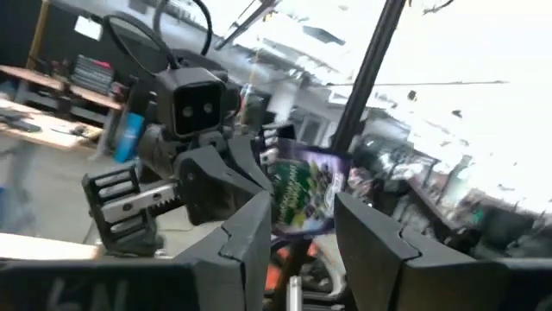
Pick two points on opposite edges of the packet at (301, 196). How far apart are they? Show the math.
True size ≈ 6.0 cm
Edge pixels: (291, 238), (314, 147)
Apparent size = √((314 − 291)² + (238 − 147)²) = 94 px
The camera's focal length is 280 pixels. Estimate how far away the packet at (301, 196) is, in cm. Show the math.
Depth = focal length × true size ÷ apparent size = 280 × 6.0 ÷ 94 = 17.9 cm
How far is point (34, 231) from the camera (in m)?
2.00
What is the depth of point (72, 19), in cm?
374.1
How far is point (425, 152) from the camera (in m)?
4.10
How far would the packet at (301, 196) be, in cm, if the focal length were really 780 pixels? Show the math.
Depth = focal length × true size ÷ apparent size = 780 × 6.0 ÷ 94 = 49.8 cm
